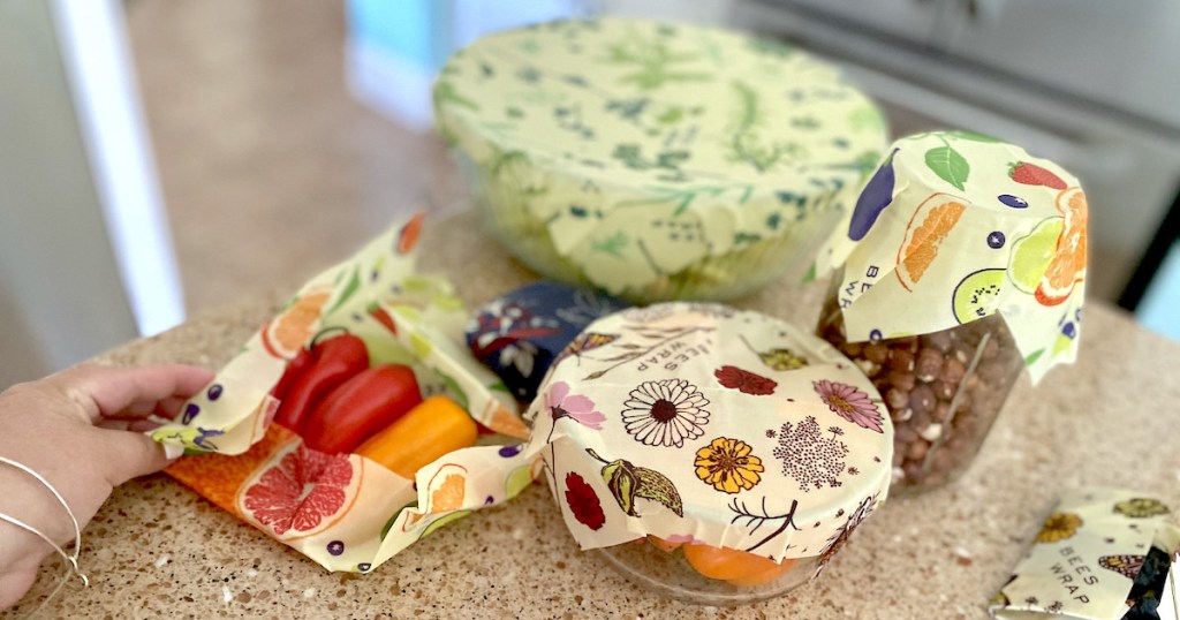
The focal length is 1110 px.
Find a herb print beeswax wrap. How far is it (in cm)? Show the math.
Position in the image: (657, 153)
Opposite edges: (438, 126), (867, 175)
Apparent size = sqrt((867 - 438)**2 + (175 - 126)**2) = 432 px
Actual size ~ 25.0 cm
Depth = focal length * actual size / apparent size = 1110 * 25.0 / 432 = 64.2 cm
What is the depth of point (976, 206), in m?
0.461
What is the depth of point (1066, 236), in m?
0.467
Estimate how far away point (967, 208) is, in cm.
46.3
